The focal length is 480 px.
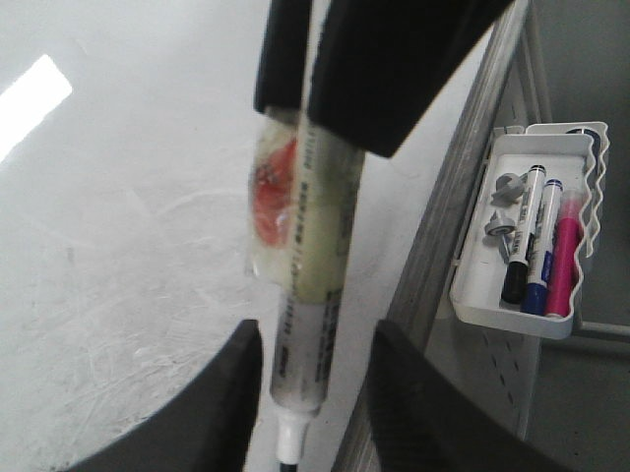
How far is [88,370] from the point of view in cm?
16.6

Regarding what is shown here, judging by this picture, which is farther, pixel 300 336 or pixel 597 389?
pixel 597 389

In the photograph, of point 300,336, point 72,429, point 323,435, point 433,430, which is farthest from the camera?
point 323,435

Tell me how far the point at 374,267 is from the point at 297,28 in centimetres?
14.4

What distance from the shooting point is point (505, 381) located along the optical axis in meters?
0.564

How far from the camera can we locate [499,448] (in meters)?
0.068

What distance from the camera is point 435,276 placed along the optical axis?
0.755ft

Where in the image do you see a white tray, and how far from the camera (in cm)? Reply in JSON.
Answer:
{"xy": [502, 316], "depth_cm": 36.5}

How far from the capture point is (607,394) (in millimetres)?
1004

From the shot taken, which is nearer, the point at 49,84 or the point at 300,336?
the point at 300,336

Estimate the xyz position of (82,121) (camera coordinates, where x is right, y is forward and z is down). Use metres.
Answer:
(-0.097, 0.203, -0.039)

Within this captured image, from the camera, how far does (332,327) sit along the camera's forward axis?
115 millimetres

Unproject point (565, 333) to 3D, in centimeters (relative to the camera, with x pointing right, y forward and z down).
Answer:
(17.9, 35.1, 8.4)

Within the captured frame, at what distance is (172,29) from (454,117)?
0.546 ft

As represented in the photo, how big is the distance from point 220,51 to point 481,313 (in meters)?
0.267

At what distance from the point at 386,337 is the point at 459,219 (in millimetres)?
164

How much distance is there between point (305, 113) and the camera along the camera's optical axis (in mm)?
99

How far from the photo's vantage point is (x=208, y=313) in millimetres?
189
